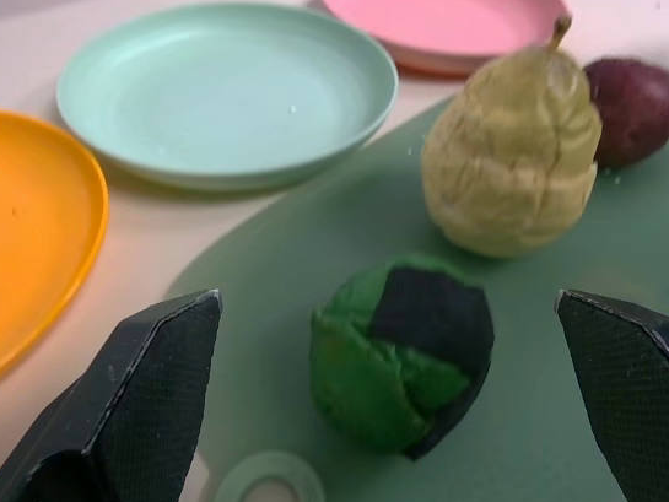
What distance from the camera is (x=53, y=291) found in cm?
20.1

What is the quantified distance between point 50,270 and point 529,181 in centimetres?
19.9

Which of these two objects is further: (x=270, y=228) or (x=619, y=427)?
(x=270, y=228)

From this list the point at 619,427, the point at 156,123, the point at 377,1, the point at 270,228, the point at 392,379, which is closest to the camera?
the point at 619,427

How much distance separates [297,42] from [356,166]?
0.14 metres

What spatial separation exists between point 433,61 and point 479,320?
241mm

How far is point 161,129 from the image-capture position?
0.28 metres

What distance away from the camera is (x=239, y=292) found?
0.666ft

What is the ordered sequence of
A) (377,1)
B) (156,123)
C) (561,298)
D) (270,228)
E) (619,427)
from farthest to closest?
(377,1) > (156,123) > (270,228) > (561,298) > (619,427)

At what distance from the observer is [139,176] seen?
25.7cm

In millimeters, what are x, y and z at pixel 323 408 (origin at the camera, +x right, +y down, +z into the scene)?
(-3, 48, 146)

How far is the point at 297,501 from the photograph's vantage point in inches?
5.78

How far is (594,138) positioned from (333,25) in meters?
0.22

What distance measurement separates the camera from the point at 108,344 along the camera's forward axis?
73mm

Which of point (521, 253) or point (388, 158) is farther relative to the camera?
point (388, 158)

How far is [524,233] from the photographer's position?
0.618 ft

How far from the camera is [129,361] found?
0.07 m

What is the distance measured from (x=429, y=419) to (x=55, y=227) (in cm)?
19.0

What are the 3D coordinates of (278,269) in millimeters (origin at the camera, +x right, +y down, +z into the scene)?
(-24, 8, 212)

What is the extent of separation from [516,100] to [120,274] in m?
0.17

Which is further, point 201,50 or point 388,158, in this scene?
point 201,50

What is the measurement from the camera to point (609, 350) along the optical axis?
0.267ft

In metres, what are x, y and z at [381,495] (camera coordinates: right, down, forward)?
(0.015, 0.077, 0.148)
